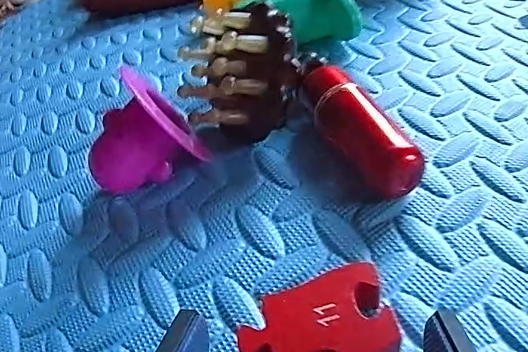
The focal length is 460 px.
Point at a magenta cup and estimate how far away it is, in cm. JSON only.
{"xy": [136, 143], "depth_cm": 17.6}
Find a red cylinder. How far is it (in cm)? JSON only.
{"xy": [363, 132], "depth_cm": 17.2}
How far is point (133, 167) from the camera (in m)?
0.180
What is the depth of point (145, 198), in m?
0.193
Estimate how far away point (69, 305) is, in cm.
15.8
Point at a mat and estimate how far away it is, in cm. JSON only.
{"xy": [44, 273], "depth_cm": 16.9}
